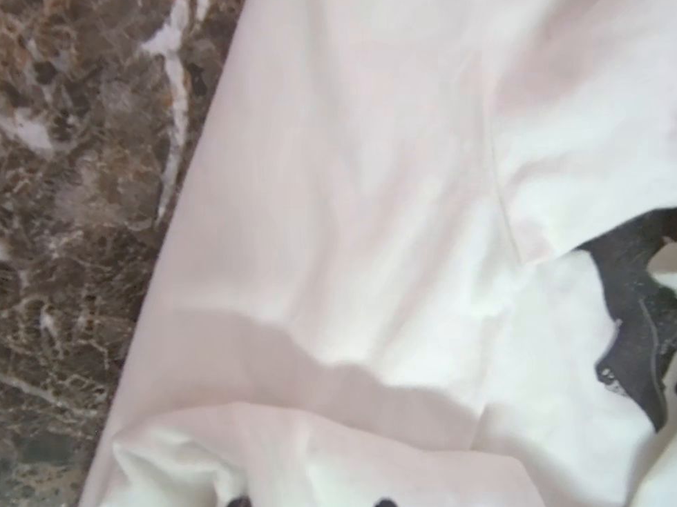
Prompt: does the spot at pixel <144, 368> exceed 5 cm in distance from the camera
True or false?
Response: True.

Prompt: i need the depth for the spot at pixel <2, 23>
Response: Around 11.7 cm.

Prompt: Of the spot at pixel <135, 335> and the spot at pixel <328, 346>, which has the smaller depth?
Response: That would be the spot at pixel <135, 335>.

Prompt: So how far away from us is the spot at pixel <112, 315> in this picture?
Response: It's about 13.0 cm away.

Prompt: what is distance of the spot at pixel <513, 327> to the camera
Response: It's roughly 18.0 cm from the lens.

Prompt: how far away is the spot at pixel <673, 179> from the camera in this shot
Response: It's 16.2 cm away.

